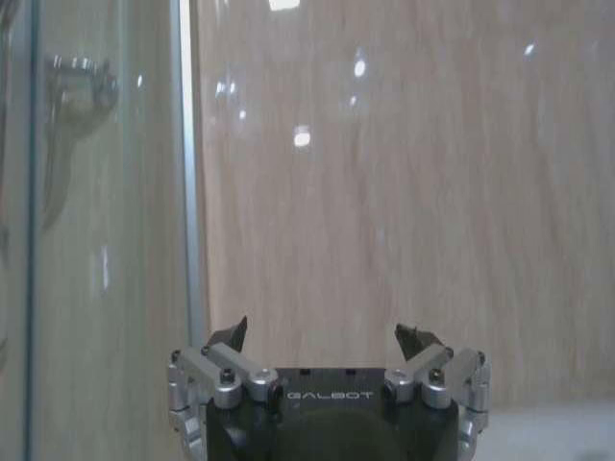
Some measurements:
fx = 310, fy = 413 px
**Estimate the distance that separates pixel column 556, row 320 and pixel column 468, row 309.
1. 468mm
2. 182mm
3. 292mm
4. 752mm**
2.

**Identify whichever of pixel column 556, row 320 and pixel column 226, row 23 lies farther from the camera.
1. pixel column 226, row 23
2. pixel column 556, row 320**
1.

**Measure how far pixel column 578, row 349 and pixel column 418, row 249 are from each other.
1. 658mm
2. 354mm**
2.

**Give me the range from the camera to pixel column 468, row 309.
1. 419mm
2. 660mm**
2.

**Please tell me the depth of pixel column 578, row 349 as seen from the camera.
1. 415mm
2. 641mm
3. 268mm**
2.

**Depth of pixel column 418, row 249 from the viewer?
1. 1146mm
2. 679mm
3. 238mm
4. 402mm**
2.

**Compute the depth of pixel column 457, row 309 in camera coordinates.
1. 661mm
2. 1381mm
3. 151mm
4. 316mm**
1.

